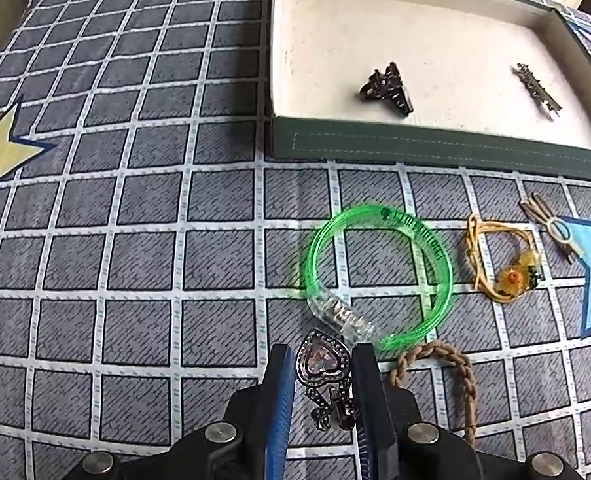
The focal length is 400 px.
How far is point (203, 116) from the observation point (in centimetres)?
25.2

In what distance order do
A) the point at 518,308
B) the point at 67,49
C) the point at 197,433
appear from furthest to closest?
the point at 67,49, the point at 518,308, the point at 197,433

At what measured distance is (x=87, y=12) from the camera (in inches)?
12.49

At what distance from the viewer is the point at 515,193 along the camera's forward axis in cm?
23.8

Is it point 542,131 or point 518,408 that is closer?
point 518,408

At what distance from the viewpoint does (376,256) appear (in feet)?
0.699

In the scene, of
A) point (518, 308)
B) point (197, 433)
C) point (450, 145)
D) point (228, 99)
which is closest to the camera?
point (197, 433)

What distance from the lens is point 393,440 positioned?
0.076 m

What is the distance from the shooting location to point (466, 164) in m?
0.241

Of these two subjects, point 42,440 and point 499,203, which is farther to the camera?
point 499,203

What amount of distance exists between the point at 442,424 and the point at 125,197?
0.697 ft

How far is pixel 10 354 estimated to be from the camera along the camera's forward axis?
178 millimetres

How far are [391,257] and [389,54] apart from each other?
0.566ft

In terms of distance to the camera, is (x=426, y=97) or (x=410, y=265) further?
(x=426, y=97)

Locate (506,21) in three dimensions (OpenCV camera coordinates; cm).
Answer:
(21.6, -23.3, 33.6)

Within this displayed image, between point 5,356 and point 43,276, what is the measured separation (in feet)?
0.171

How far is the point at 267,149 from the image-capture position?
0.241 metres

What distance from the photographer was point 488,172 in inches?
9.58

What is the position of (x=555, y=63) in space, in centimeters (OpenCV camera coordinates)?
(25.1, -17.7, 30.9)

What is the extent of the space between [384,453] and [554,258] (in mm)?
207

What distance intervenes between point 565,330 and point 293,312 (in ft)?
0.525

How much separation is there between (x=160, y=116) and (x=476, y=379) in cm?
24.8

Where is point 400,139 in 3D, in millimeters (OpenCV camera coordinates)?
(59, -58, 220)
